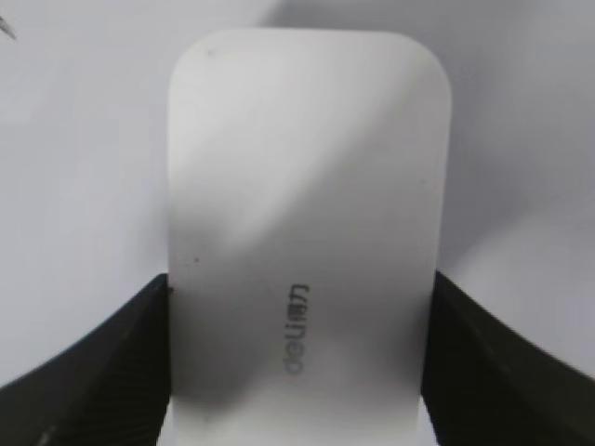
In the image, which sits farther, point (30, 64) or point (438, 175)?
point (30, 64)

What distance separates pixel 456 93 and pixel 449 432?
0.105m

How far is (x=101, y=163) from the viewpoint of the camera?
0.521ft

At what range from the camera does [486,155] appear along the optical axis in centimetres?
15.6

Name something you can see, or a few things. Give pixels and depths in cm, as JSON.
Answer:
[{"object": "eraser", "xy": [302, 214], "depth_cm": 9.9}]

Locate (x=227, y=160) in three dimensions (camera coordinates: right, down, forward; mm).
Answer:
(-16, -10, 98)

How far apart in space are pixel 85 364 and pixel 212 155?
46 mm

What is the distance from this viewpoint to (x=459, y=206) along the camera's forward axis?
15.8cm

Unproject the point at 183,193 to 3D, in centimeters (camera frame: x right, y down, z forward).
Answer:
(-2.5, -0.3, 10.0)

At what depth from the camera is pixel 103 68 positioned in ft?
0.497

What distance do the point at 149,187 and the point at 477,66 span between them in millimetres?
119

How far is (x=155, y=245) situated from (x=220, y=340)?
0.071 metres

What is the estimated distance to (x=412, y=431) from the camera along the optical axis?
10.7 centimetres

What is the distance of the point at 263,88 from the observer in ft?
0.310

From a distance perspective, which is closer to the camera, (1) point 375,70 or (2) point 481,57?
(1) point 375,70

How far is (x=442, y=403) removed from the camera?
0.322ft

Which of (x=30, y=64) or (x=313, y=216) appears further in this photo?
(x=30, y=64)

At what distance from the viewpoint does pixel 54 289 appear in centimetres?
17.0
